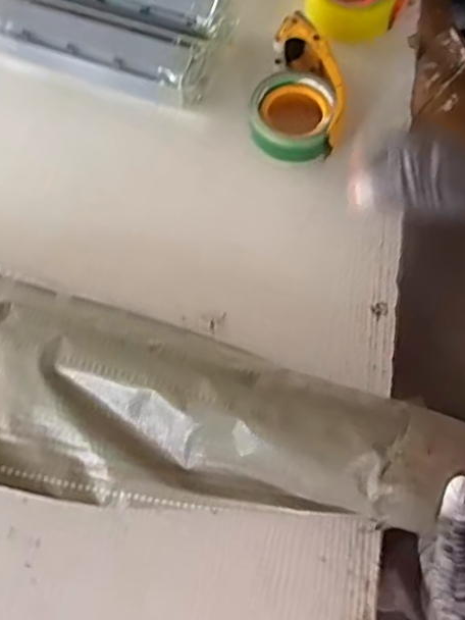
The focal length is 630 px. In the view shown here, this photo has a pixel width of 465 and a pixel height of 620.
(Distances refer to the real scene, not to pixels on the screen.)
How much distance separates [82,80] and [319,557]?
0.521m

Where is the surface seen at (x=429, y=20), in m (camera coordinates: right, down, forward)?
(0.355, -0.519, 1.072)

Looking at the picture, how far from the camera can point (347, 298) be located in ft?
2.015

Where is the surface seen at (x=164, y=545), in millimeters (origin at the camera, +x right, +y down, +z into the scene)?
(-56, 192, 565)

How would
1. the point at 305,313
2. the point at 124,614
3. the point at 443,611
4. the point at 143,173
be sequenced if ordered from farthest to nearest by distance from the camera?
the point at 143,173 > the point at 305,313 > the point at 124,614 > the point at 443,611

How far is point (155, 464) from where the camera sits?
20.90 inches

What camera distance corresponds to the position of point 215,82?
0.655 m

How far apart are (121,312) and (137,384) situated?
0.303 ft

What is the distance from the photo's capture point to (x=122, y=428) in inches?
20.97

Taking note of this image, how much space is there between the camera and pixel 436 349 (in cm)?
151.7

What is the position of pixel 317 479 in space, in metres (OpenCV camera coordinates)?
(0.066, 0.129, 0.515)

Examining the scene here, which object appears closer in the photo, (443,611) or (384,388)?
(443,611)

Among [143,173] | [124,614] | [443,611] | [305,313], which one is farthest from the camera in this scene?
[143,173]

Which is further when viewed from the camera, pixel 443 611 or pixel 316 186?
pixel 316 186

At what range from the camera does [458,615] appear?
1.569 feet

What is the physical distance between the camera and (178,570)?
0.560 m

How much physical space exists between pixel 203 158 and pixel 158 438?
0.290 metres

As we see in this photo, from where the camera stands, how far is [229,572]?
0.558 meters

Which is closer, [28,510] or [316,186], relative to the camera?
[28,510]

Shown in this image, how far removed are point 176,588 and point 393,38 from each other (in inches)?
24.04

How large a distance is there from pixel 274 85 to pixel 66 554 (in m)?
0.472

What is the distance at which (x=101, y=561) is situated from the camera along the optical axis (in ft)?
1.845

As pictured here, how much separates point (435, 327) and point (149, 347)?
1138mm
